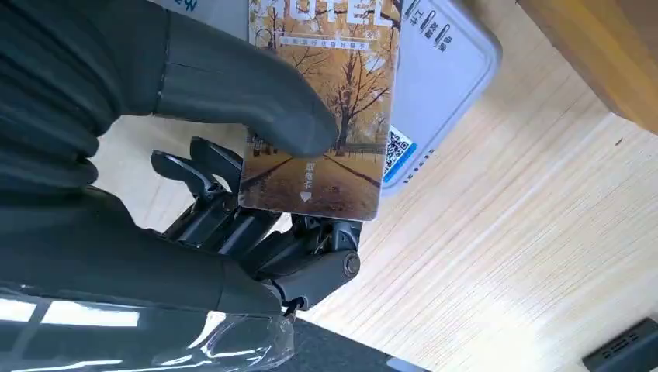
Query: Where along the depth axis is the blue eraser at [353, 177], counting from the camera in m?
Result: I don't see the blue eraser anywhere in the frame.
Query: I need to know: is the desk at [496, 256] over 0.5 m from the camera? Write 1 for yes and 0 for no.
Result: 0
